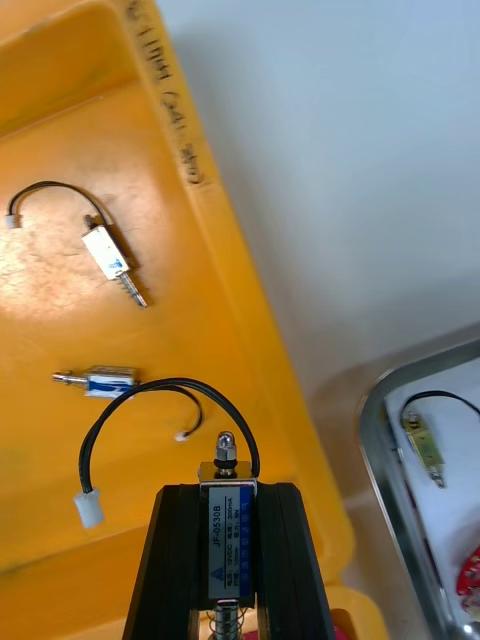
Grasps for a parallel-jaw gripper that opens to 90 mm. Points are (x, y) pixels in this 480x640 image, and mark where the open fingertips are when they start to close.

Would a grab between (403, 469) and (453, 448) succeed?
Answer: Yes

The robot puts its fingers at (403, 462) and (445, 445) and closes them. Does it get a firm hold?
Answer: Yes

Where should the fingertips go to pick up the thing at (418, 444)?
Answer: [[403, 459], [442, 438]]

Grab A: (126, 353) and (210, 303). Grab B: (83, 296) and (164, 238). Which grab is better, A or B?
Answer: B

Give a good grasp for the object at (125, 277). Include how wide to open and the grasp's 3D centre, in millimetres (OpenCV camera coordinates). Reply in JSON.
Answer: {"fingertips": [[98, 283], [148, 252]], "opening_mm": 36, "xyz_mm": [-65, -26, 237]}

